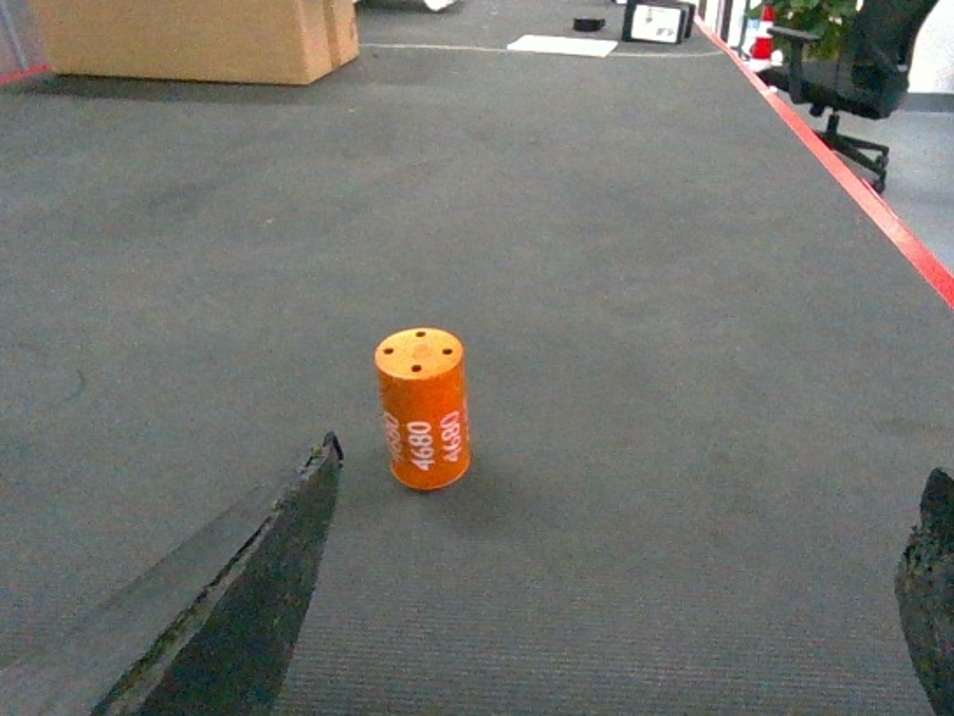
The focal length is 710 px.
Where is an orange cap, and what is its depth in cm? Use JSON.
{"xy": [423, 383], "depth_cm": 35.5}
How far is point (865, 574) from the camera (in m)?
0.355
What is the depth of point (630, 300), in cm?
58.4
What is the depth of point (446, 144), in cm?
92.7
